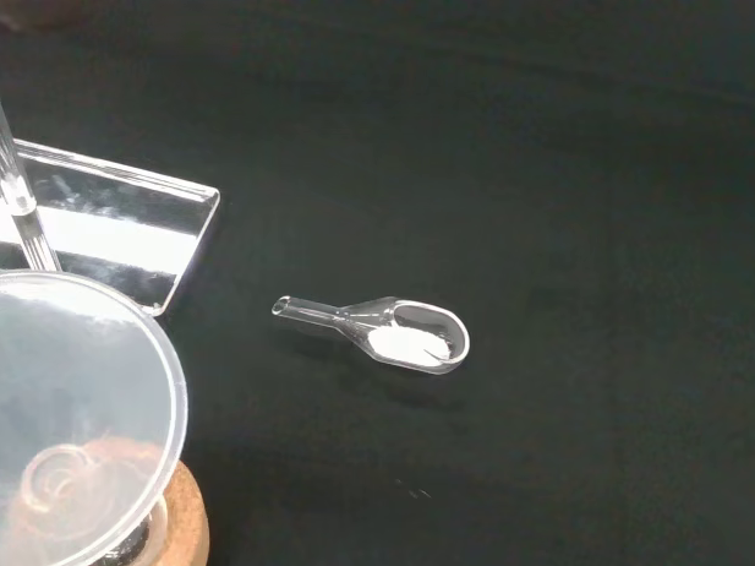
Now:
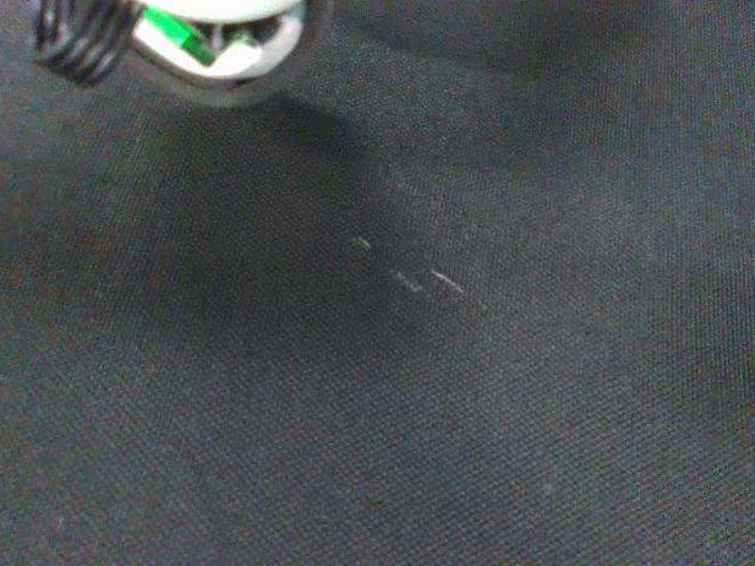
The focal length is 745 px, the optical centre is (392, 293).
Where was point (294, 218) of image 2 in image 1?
[382, 467]
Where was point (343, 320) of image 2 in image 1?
[400, 504]
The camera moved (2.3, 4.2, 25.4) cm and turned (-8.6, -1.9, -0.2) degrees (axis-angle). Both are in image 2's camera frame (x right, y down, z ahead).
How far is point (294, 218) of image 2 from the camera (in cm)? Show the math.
Same point in image 1: (382, 467)
Lens distortion: small
With the camera's turn undone = (382, 467) rotated by (8.6, 1.9, 0.2) degrees = (406, 352)
Parallax in y = 352 - 218 = 134 px
Pixels from centre = 352 - 293 = 59 px
Depth = (focal length * move down - pixels from centre * move ahead) / parallax = (745 * 4.2 - 59 * 25.4) / 134 = (3129 - 1498.6) / 134 = 1630.4 / 134 = 12.2 cm
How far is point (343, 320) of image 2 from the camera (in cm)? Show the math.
Same point in image 1: (400, 504)
Lens distortion: small
With the camera's turn undone = (400, 504) rotated by (8.6, 1.9, 0.2) degrees = (424, 387)
Parallax in x = 424 - 343 = 81 px
Pixels from centre = 424 - 392 = 32 px
Depth = (focal length * move right - pixels from centre * move ahead) / parallax = (745 * 2.3 - 32 * 25.4) / 81 = (1713.5 - 812.8) / 81 = 900.7 / 81 = 11.1 cm
